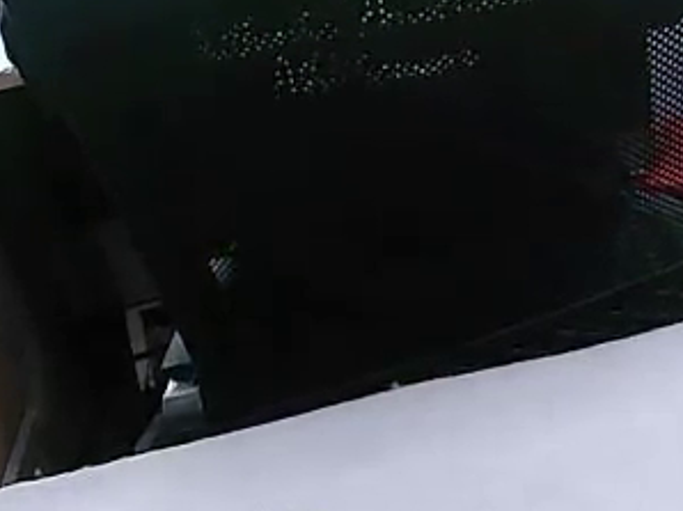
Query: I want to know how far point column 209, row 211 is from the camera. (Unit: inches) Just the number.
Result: 22.7
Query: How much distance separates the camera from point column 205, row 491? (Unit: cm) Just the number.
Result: 40.0
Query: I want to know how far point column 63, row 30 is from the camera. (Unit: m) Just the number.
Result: 0.497
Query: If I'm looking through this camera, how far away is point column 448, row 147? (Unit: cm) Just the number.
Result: 56.3
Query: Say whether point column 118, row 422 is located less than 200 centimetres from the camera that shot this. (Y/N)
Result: Y
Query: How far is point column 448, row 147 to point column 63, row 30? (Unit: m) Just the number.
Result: 0.204
